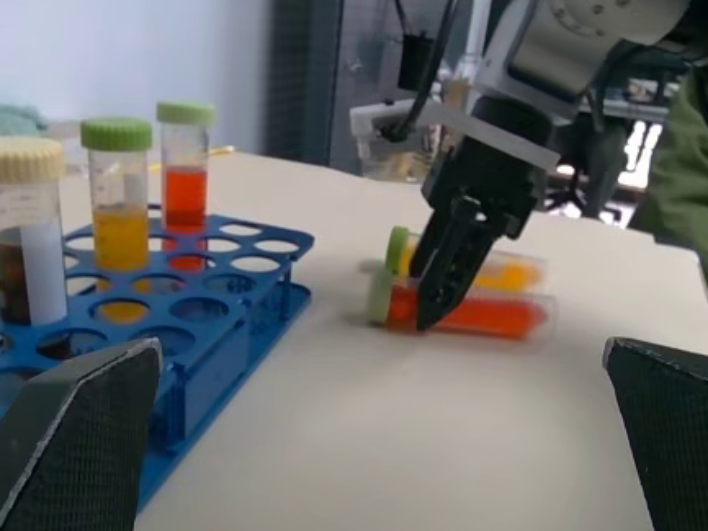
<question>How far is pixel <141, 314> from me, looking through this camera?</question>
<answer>289 mm</answer>
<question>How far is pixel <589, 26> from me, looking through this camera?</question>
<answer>331 mm</answer>
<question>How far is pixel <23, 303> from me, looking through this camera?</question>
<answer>255 mm</answer>
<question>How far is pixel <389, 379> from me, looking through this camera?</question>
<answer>339 mm</answer>
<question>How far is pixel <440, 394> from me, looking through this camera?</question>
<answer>331 mm</answer>
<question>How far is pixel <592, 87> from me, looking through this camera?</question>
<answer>367 mm</answer>
